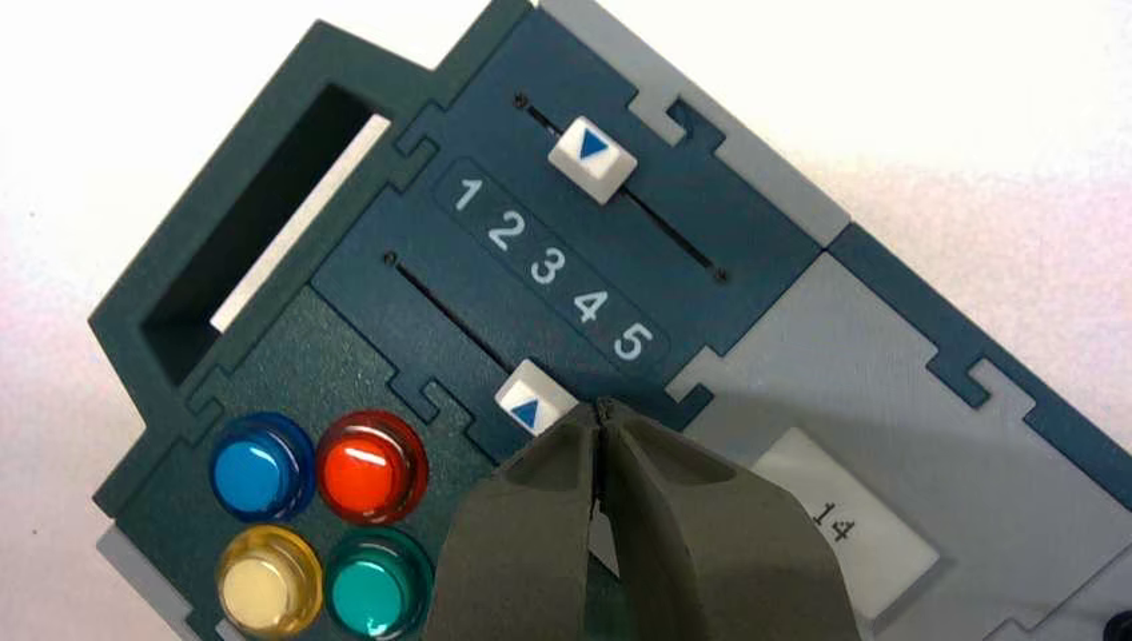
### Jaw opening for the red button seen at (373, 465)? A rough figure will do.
Approximately 0.03 m

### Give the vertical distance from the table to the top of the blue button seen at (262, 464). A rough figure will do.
Approximately 0.10 m

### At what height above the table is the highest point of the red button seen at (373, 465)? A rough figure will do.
Approximately 0.10 m

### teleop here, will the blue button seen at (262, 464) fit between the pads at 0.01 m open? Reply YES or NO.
NO

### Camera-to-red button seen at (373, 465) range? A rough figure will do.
Approximately 0.15 m

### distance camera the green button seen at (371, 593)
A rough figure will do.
Approximately 0.15 m

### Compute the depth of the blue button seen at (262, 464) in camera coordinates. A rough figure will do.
Approximately 0.16 m

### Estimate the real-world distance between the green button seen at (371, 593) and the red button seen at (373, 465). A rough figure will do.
Approximately 0.04 m

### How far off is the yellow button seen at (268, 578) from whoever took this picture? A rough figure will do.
Approximately 0.16 m

